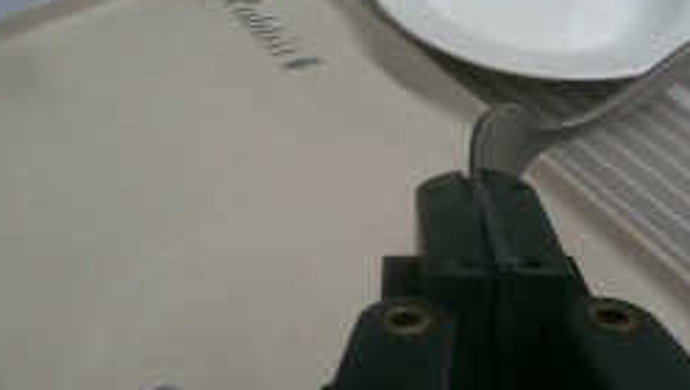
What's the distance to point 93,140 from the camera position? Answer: Approximately 30.7 centimeters.
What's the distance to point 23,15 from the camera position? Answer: Approximately 36.5 centimeters.
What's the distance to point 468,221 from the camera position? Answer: Approximately 9.6 centimeters.
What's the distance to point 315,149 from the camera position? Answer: Approximately 29.0 centimeters.
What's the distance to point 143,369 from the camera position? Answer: Approximately 23.0 centimeters.
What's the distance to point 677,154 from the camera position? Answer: Approximately 27.0 centimeters.
